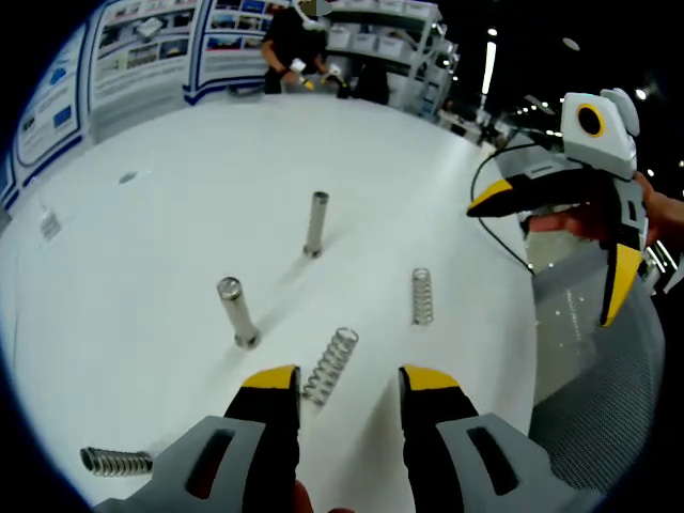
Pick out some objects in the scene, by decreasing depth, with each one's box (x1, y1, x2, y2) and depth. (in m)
1. white storage bin: [387, 73, 422, 108]; 1.712 m
2. metal bolt: [304, 191, 329, 258]; 0.187 m
3. metal spring: [411, 268, 434, 325]; 0.177 m
4. metal spring: [301, 328, 359, 406]; 0.118 m
5. metal bolt: [217, 277, 260, 348]; 0.090 m

